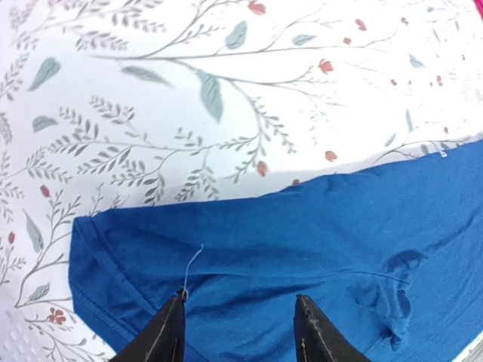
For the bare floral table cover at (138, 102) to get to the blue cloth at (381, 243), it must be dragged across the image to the right.
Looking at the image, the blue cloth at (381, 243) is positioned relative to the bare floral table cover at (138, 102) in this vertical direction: down.
